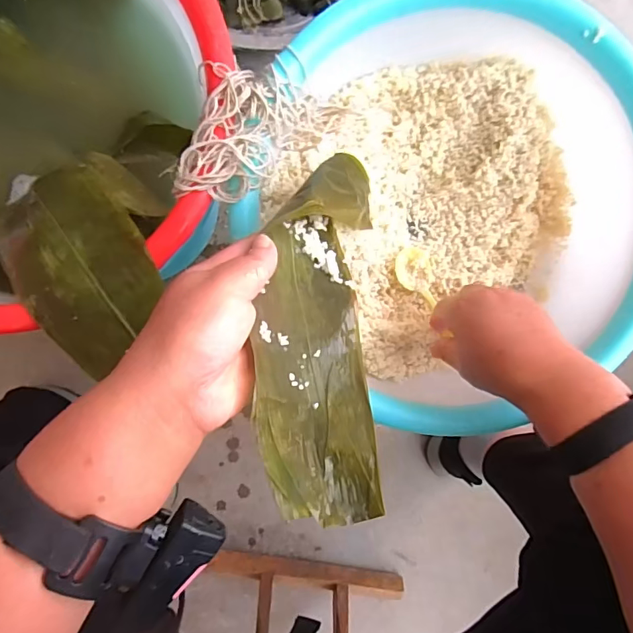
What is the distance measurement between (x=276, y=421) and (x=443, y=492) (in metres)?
0.572

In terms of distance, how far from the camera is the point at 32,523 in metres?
0.205

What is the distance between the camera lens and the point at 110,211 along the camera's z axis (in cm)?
39.6

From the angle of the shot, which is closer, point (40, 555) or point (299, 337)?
point (40, 555)

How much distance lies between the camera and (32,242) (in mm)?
384

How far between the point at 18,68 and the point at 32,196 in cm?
12.1

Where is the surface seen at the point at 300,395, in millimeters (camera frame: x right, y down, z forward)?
(-10, 49, 288)

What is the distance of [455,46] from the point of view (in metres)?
0.669

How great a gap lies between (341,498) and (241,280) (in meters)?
0.137

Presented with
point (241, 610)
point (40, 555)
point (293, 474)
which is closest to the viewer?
point (40, 555)

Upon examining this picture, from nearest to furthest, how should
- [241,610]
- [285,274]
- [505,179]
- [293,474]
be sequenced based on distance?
[293,474]
[285,274]
[505,179]
[241,610]

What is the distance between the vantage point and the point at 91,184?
0.417 meters

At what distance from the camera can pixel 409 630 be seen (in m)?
0.743

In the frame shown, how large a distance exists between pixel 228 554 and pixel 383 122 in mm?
660

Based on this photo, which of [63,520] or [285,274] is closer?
[63,520]

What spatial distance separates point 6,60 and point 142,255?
23.7 cm

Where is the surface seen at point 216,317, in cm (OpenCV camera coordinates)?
(-5.0, 0.1, 23.9)

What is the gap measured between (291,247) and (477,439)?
17.39 inches

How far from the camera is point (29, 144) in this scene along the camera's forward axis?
43.9 centimetres

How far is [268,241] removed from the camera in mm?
293

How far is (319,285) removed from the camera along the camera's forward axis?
33.5 centimetres

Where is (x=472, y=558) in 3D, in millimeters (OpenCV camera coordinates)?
(252, 393, 737)

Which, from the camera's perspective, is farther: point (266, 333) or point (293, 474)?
point (266, 333)
